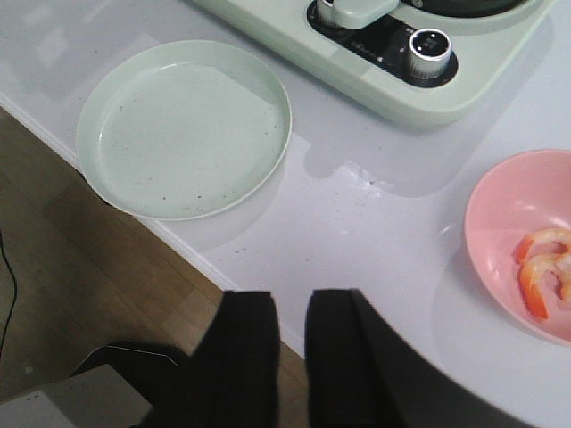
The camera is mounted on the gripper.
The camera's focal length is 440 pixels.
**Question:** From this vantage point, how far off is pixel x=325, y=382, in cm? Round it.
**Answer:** 8 centimeters

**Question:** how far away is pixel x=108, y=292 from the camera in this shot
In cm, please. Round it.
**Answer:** 117 centimeters

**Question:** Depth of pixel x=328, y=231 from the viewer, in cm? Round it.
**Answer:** 35 centimeters

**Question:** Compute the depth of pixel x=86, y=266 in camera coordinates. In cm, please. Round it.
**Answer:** 120 centimeters

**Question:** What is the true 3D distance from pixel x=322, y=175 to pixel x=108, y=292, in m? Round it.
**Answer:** 0.97 meters

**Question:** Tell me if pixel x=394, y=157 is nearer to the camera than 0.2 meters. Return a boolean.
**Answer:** False

